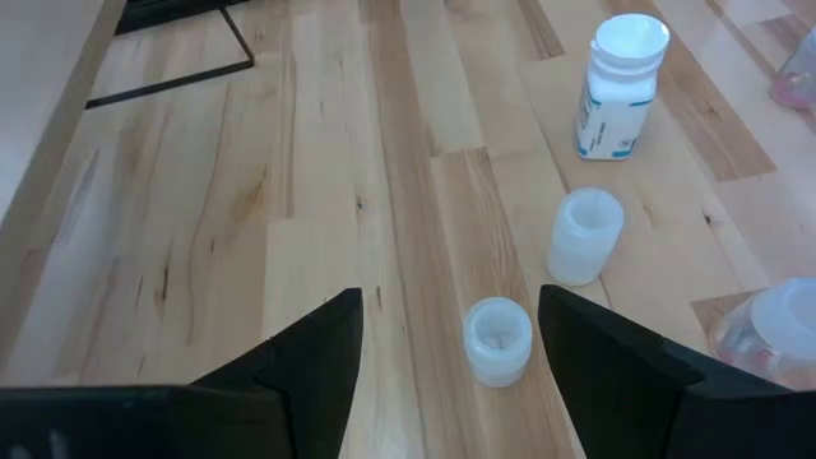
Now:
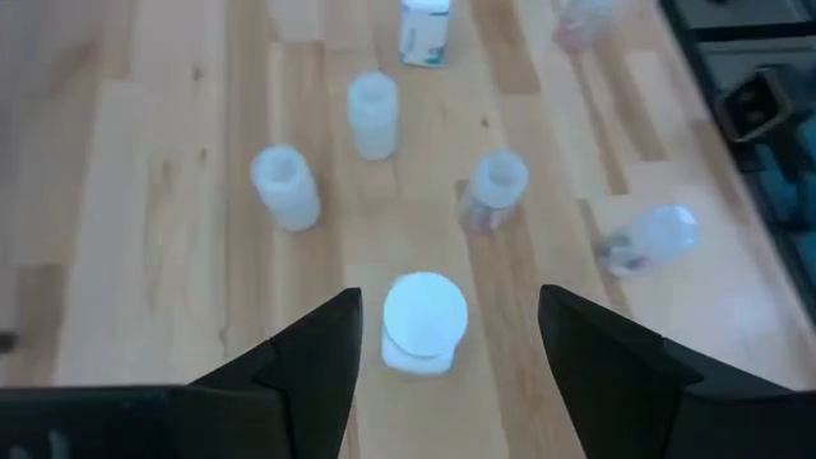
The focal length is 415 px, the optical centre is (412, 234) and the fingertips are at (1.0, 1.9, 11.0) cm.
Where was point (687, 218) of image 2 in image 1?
out of view
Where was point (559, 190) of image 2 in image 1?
out of view
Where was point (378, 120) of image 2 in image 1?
[599, 247]
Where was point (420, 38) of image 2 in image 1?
[610, 132]
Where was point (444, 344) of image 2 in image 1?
out of view
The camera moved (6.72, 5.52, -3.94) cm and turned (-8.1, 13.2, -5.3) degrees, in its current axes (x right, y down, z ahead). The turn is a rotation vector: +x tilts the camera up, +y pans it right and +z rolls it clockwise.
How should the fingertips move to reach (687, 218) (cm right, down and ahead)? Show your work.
Same point in image 1: out of view, so can't triangulate
Depth ≈ 23.9 cm
Right of the camera ≈ 16.1 cm
Down from the camera ≈ -0.9 cm
Offset = (right, down, depth) − fingertips = (16.1, -0.9, 23.9) − (1.0, 1.9, 11.0) = (15.1, -2.8, 12.9) cm
Would closing now pinch that exact spot? no
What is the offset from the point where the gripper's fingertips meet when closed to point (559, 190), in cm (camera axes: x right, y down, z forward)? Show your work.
Same point in image 1: out of view, so can't triangulate
Depth ≈ 31.3 cm
Right of the camera = (x − centre x) × depth / focal length = (559 − 412) × 31.3 / 415 = 11.1 cm
Down from the camera = (y − centre y) × depth / focal length = (190 − 234) × 31.3 / 415 = -3.3 cm
Offset = (right, down, depth) − fingertips = (11.1, -3.3, 31.3) − (1.0, 1.9, 11.0) = (10.1, -5.2, 20.3) cm
Would closing now pinch that exact spot? no
